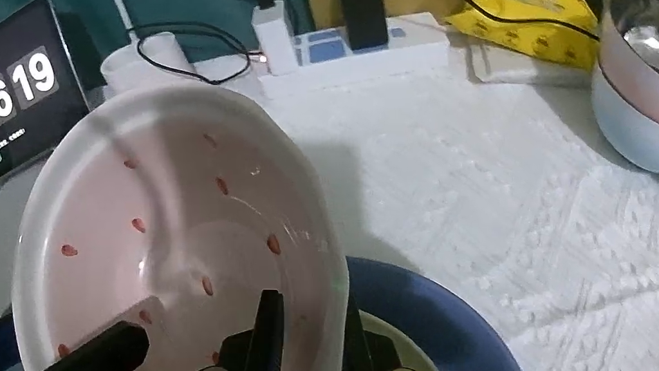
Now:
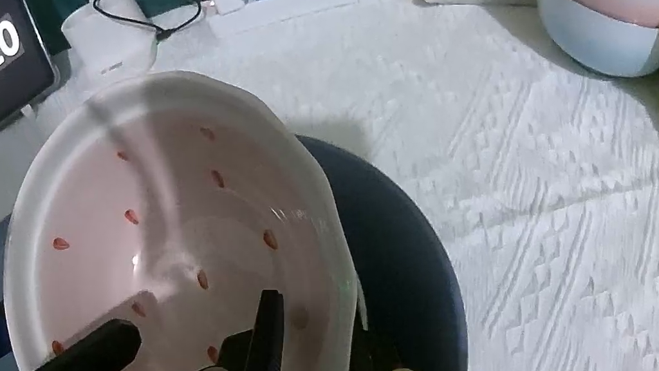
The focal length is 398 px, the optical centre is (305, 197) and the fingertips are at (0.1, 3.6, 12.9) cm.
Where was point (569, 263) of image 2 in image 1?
[604, 359]
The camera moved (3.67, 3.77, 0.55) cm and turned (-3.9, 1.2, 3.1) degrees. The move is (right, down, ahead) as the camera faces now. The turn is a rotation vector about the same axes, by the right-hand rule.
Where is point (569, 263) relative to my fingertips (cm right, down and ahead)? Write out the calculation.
Same point in image 1: (604, 359)
Lens distortion: too large to triangulate
Estimated depth ~ 16.9 cm
Right of the camera ~ 13.5 cm
Down from the camera ~ 3.4 cm
Offset = (right, down, depth) - fingertips = (13.5, 3.4, 16.9) - (0.1, 3.6, 12.9) = (13.4, -0.2, 4.0) cm
Is that point where the fingertips would close? no
